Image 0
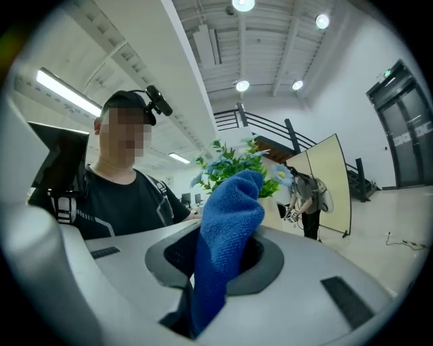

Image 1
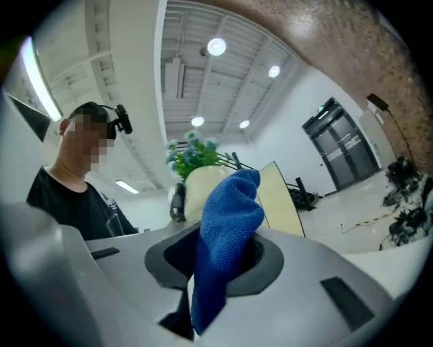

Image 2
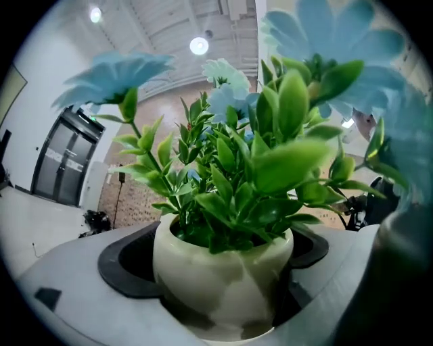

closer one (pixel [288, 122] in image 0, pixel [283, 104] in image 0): pixel [288, 122] in image 0
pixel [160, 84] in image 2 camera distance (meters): 3.56
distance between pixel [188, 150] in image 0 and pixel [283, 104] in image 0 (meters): 5.60
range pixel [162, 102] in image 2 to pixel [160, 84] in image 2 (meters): 1.87
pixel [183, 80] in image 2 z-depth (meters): 3.27
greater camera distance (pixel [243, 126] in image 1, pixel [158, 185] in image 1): pixel [243, 126] in image 1
